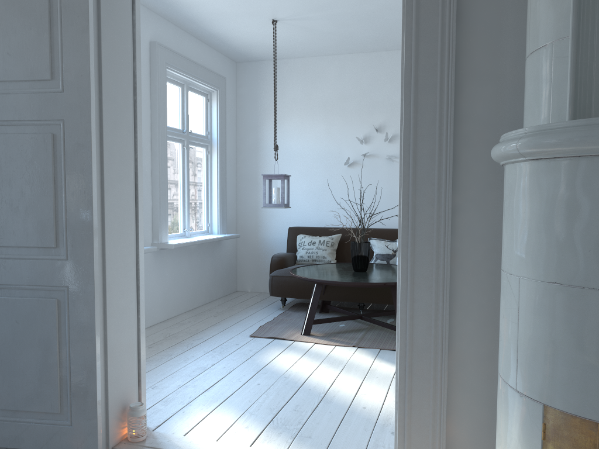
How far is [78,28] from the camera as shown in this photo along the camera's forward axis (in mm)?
2173

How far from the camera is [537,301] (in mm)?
1346

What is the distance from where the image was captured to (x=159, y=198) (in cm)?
465

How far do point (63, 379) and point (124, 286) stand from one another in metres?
0.48

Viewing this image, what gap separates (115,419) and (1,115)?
1.45 meters

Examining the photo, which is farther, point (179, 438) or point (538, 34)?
point (179, 438)

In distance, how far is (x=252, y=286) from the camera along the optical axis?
644 centimetres

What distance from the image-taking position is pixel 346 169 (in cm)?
600

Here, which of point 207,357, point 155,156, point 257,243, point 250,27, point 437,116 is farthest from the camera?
point 257,243

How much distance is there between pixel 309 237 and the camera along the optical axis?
19.0ft

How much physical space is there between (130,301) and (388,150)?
402cm

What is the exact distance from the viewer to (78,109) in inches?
86.4

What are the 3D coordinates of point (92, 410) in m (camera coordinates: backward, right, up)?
(-2.28, -0.91, -0.77)

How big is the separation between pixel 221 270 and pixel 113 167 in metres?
3.81

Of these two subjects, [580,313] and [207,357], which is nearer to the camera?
[580,313]

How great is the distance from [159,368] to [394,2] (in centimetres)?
346

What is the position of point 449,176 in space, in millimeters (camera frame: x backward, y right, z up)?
(-1810, 524, 200)

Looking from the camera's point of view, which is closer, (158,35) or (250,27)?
(158,35)

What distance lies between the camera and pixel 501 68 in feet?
5.88

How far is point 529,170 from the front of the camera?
1366mm

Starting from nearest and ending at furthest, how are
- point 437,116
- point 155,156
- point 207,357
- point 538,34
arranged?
1. point 538,34
2. point 437,116
3. point 207,357
4. point 155,156

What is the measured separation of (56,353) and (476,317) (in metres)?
1.77

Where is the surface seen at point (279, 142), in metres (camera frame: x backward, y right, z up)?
(-6.22, -0.24, 1.09)
